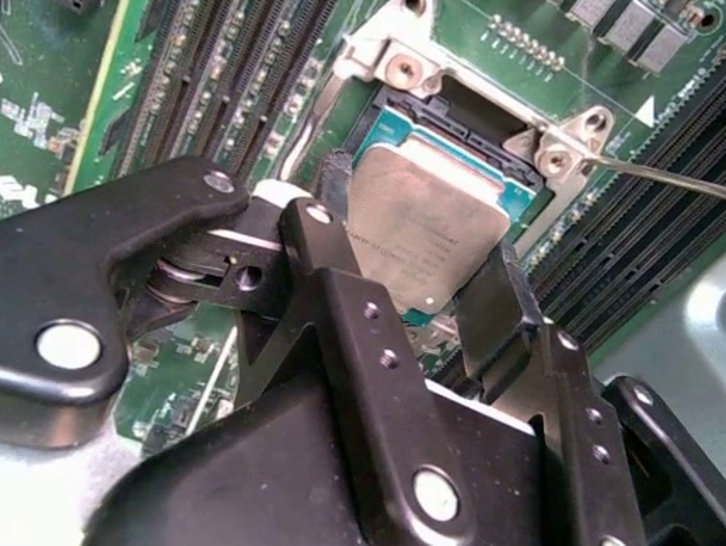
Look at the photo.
Query: I'm trying to tell which is farther from the camera, pixel x=231, y=441 or pixel x=10, y=97.
Result: pixel x=10, y=97
Query: By what amount is pixel x=191, y=63 deeper than pixel x=677, y=454? (Unit: millimetres) Number only.
Result: 29
Query: Camera distance of pixel x=297, y=56? (Unit: millimetres) Number only.
Result: 132
Query: If I'm looking through this camera, how far away is pixel x=718, y=110? (Unit: millimetres) Number only.
Result: 138
Query: Measure pixel x=231, y=441 to pixel x=10, y=97, straight line. (Unit: millimetres) Number only.
Result: 126
Query: What's the camera depth reading for pixel x=344, y=58? (Unit: millimetres) Number only.
Result: 132
